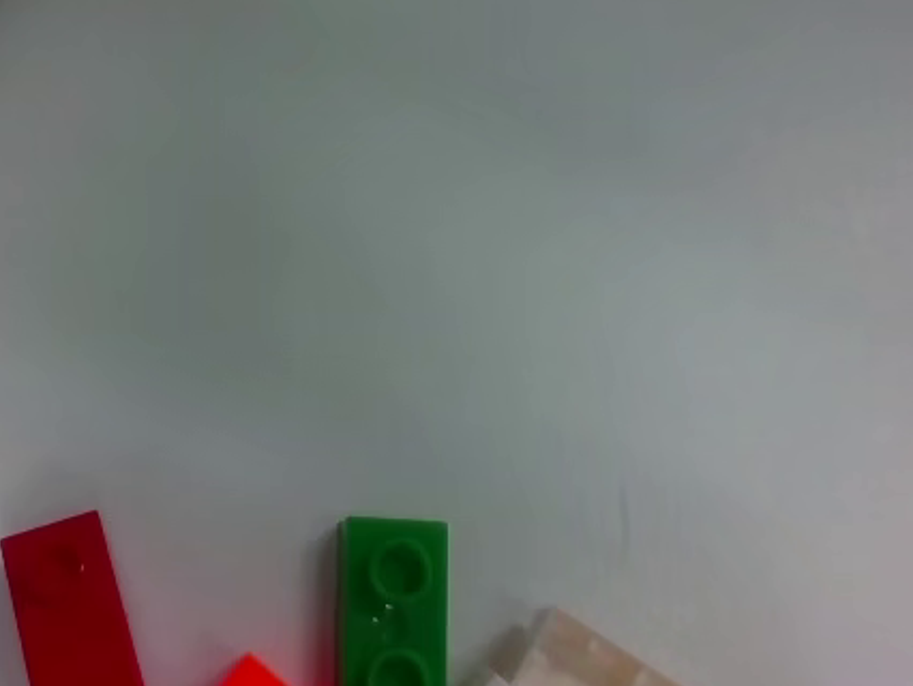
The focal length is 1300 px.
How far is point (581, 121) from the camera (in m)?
0.22
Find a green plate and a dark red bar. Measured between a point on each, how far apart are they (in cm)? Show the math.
Green plate: pixel (395, 622), depth: about 19.0 cm
Dark red bar: pixel (88, 665), depth: about 18.4 cm
Offset in the image plane: about 4.4 cm
Depth offset = 19.0 - 18.4 = 0.6 cm
Straight-line distance = sqrt(offset in the image plane^2 + depth offset^2) = sqrt(4.4^2 + 0.6^2) = 4.4 cm
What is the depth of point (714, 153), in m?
0.22
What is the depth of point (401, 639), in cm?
19.0
